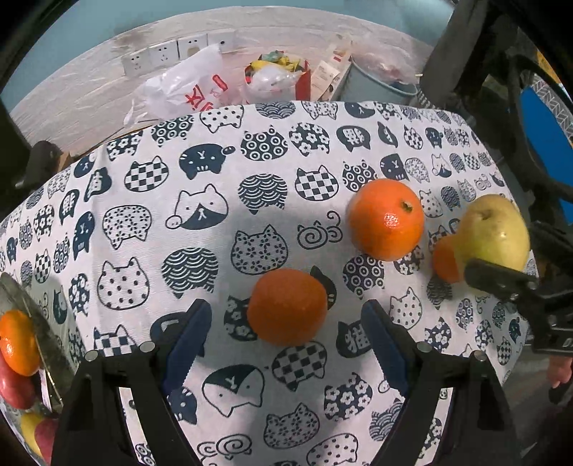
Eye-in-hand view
Out of point (243,200) and point (330,88), closest to the camera is point (243,200).
From the viewpoint of this photo, point (128,334) is 109 millimeters away.
A straight line from point (330,88) to point (128,334) would be 755 millimeters long.
The image puts point (372,103) at a depth of 220 millimeters.
Point (177,208) appears at a camera distance of 154 millimeters.
The actual distance between point (177,208) and point (372,103) is close to 252 millimeters.
From where the picture was taken, point (344,373) is about 141 millimeters away.
Seen from the camera, point (279,214) lies at a depth of 174 millimeters.
